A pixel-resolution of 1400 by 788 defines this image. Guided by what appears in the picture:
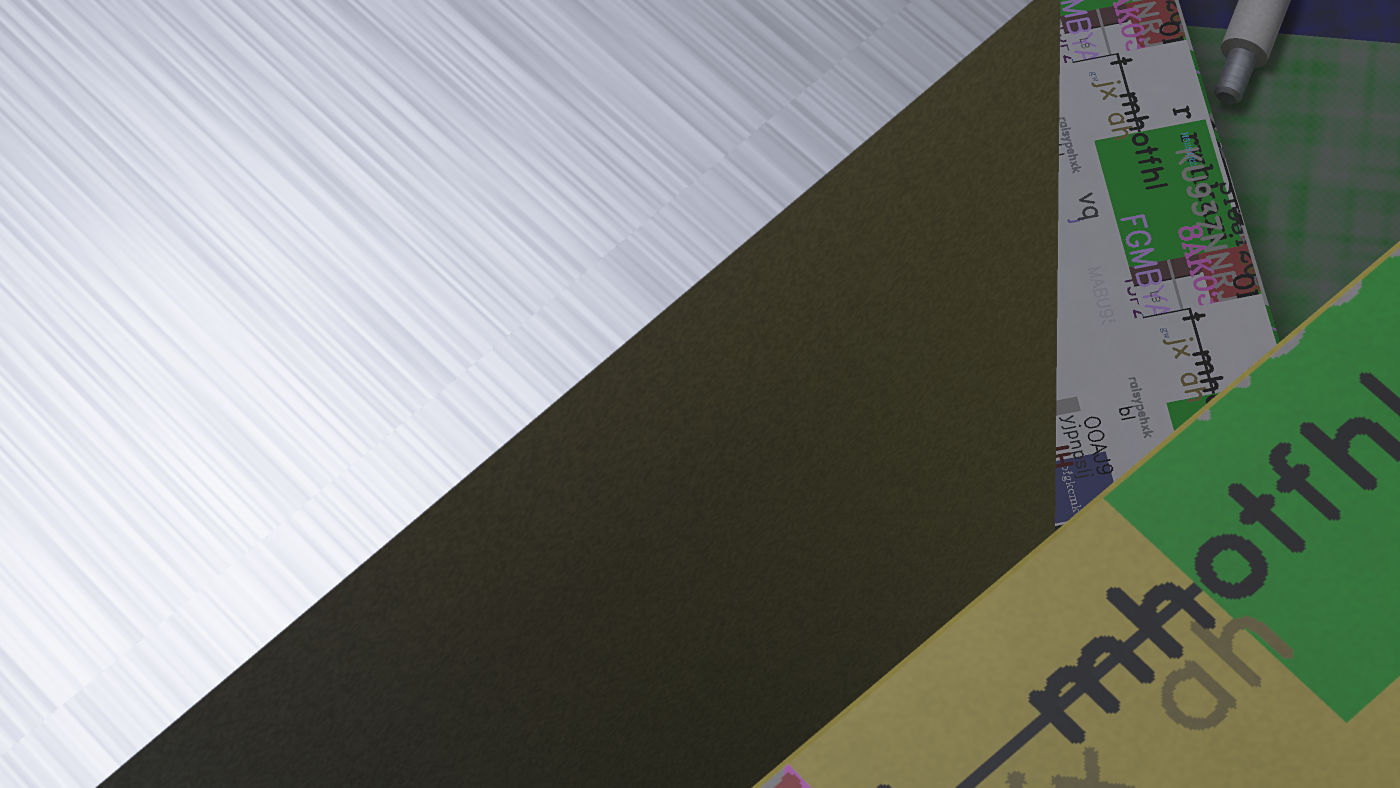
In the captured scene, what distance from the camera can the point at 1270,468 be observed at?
0.333 m

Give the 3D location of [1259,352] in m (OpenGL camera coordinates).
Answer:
(0.098, 0.007, -0.627)

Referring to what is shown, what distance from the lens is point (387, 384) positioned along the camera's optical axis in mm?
341

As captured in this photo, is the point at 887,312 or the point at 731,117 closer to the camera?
the point at 731,117

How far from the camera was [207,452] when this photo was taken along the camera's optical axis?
33.9 cm

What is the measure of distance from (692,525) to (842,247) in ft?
0.122

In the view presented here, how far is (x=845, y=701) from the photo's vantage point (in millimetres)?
448

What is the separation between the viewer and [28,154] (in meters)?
0.357

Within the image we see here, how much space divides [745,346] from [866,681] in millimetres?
99

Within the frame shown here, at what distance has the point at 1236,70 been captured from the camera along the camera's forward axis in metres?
0.691

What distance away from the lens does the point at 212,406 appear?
13.44 inches

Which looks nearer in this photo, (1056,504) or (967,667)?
(967,667)

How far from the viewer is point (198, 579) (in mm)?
332

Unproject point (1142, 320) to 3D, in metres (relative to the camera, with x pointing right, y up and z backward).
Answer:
(0.078, 0.013, -0.632)

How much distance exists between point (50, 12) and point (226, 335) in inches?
1.73

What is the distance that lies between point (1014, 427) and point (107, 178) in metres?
0.124

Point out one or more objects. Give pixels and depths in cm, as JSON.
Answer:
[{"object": "plug", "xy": [1248, 44], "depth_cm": 69.3}]

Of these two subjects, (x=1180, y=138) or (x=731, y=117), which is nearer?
(x=731, y=117)
